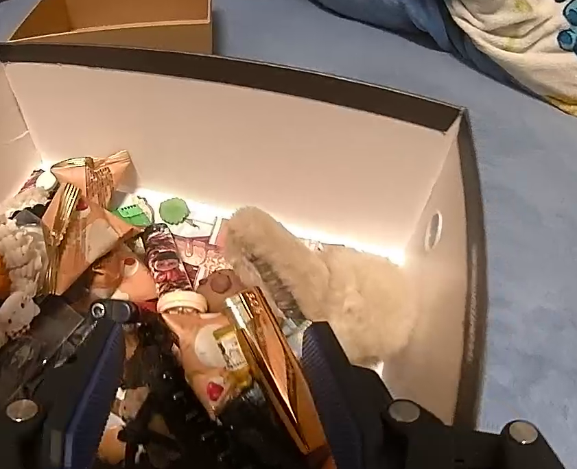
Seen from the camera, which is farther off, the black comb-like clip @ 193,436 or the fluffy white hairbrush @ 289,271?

fluffy white hairbrush

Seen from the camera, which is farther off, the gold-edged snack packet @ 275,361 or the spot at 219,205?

spot at 219,205

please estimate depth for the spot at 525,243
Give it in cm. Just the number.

29.8

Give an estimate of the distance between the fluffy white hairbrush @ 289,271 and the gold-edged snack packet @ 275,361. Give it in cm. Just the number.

4.1

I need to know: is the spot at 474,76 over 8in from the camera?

yes

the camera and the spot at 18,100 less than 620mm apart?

yes

